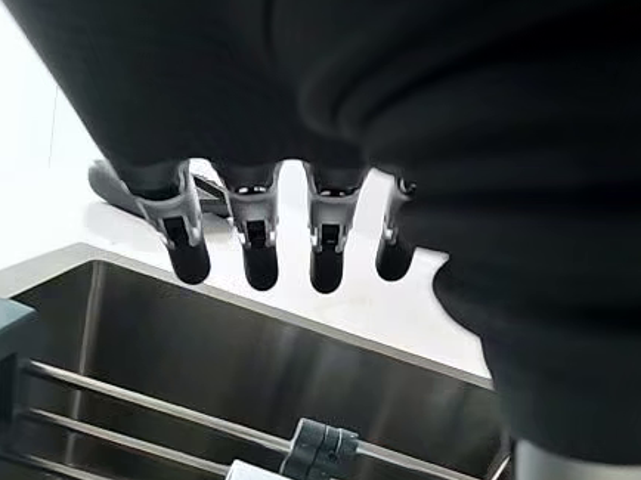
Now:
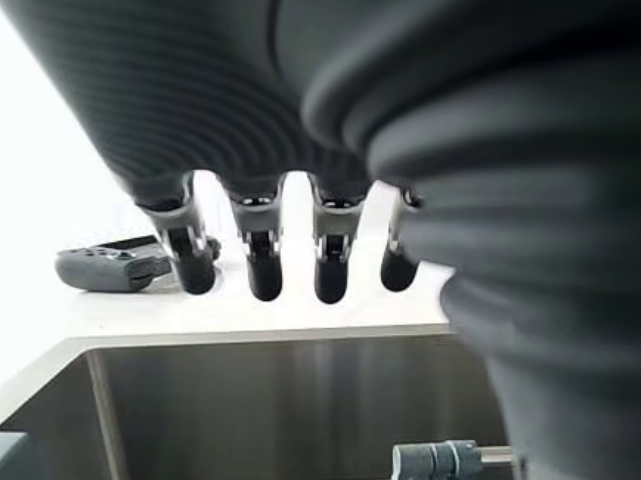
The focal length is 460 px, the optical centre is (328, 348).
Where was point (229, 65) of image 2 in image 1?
on the gripper
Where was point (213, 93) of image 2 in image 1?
on the gripper
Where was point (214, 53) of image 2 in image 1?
on the gripper
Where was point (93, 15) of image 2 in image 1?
on the gripper
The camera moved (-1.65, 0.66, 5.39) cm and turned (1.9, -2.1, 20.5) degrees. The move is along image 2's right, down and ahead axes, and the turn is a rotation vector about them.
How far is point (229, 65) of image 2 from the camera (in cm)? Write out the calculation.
Same point in image 1: it moves with the camera, so can't triangulate
Depth ≈ 6.6 cm
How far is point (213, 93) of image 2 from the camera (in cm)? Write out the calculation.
Same point in image 1: it moves with the camera, so can't triangulate
Depth ≈ 7.3 cm
